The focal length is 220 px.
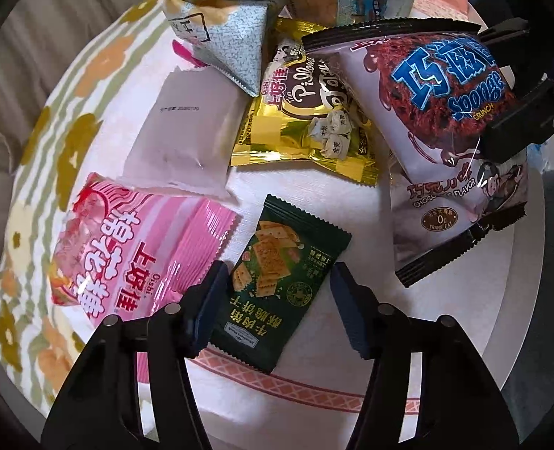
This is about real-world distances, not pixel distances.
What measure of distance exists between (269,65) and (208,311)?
0.446 ft

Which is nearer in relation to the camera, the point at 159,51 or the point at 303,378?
the point at 303,378

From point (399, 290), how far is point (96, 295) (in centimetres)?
18.5

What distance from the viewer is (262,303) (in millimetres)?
120

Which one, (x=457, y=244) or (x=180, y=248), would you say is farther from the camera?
(x=180, y=248)

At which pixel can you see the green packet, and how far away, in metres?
(280, 296), 0.119 metres

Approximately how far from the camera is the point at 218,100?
0.12 metres

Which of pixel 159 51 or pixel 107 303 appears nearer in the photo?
pixel 107 303

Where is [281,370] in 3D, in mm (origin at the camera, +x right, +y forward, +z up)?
(3, 123, -95)

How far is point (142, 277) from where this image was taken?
0.11 m

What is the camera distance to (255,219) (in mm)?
136

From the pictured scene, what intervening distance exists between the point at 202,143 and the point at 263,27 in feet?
0.26

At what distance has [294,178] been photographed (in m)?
0.14

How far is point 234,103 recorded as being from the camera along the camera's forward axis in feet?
0.41

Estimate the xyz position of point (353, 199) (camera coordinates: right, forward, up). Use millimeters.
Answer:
(48, 133, 16)

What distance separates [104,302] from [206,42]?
0.16m

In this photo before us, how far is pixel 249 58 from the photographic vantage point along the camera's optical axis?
98mm

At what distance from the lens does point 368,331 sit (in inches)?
2.50
